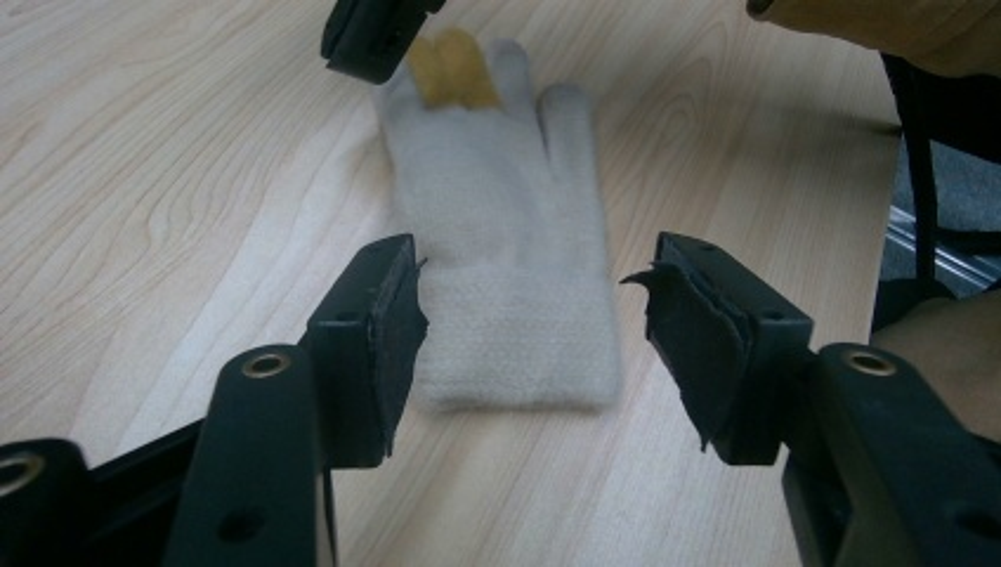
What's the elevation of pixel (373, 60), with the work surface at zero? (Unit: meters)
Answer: about 0.041 m
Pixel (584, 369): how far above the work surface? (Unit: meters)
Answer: about 0.000 m
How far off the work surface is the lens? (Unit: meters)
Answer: about 0.180 m
